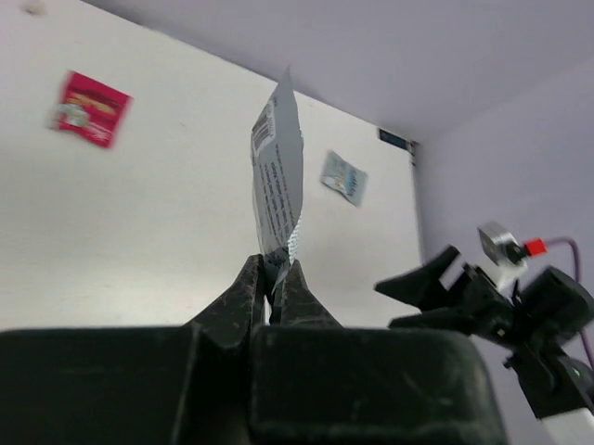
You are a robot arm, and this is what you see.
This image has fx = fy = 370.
I need to know if point x=109, y=266 is closer than 100 centimeters to the camera.
=> yes
distance camera point x=256, y=113
A rough figure will do.
=> around 72 centimeters
Which has more distance from the camera: point x=526, y=25 or point x=473, y=286?
=> point x=526, y=25
